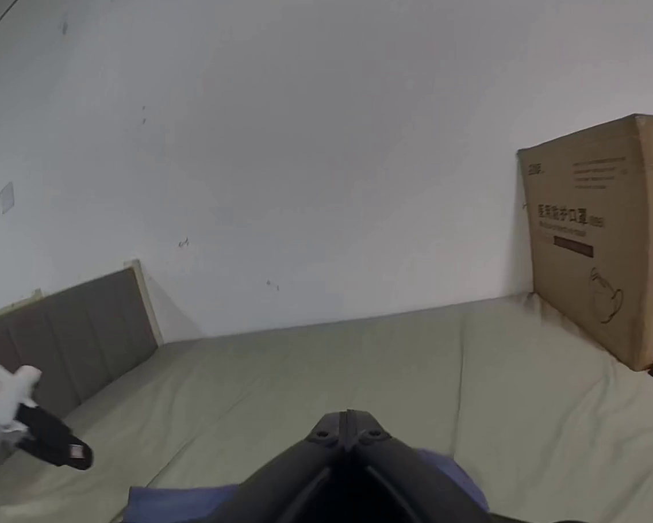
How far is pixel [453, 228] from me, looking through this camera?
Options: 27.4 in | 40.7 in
40.7 in

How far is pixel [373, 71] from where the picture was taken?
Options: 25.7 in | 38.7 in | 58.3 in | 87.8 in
38.7 in

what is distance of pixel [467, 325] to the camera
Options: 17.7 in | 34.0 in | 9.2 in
34.0 in

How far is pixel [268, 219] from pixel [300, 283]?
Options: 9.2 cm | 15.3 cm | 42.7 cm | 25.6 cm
25.6 cm

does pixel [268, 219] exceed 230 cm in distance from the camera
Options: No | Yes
No

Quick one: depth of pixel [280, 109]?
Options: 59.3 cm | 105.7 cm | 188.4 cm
105.7 cm

